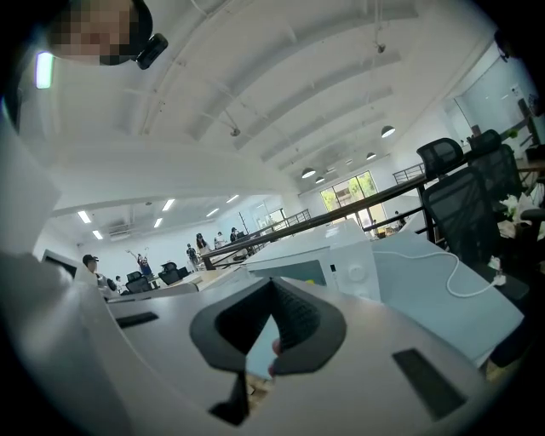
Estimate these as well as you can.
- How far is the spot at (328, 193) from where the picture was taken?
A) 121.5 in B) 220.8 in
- B
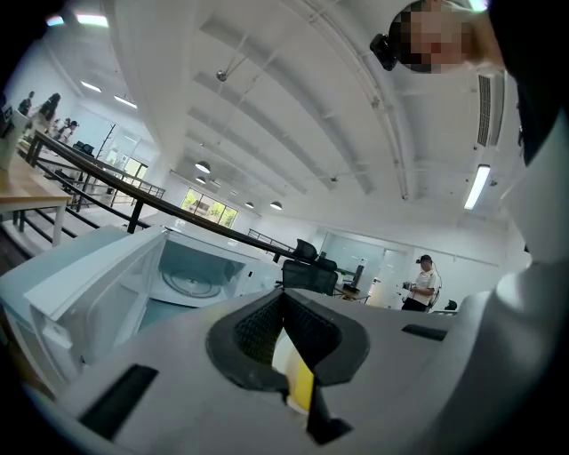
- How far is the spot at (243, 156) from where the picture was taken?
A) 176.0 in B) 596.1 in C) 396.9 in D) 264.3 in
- A
